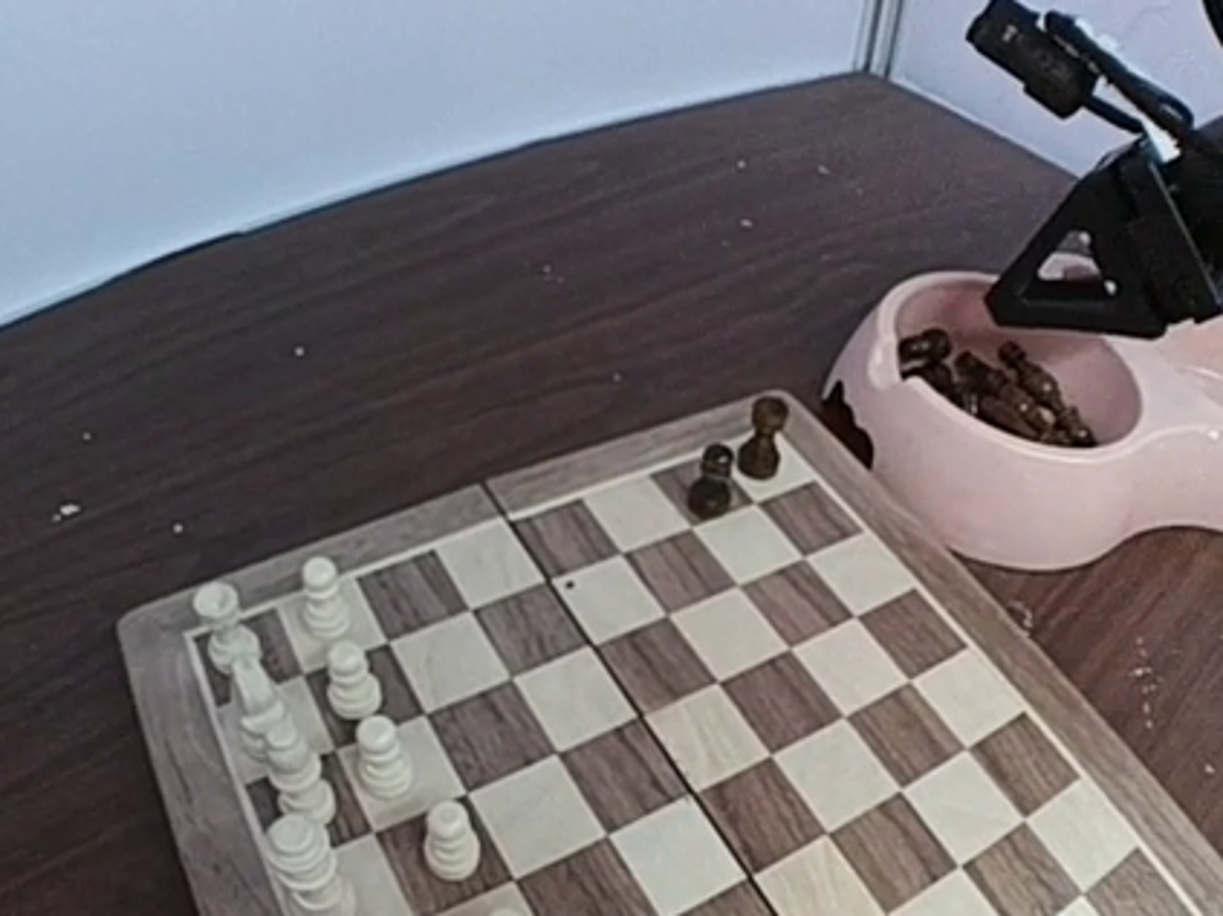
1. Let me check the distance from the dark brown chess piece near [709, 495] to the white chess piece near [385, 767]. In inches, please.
Around 6.2 inches.
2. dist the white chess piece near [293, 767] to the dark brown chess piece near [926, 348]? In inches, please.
Around 13.3 inches.
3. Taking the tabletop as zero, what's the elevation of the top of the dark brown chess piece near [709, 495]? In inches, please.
Its top is 1.7 inches up.
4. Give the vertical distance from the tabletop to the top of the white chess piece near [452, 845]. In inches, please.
It reaches 1.8 inches.
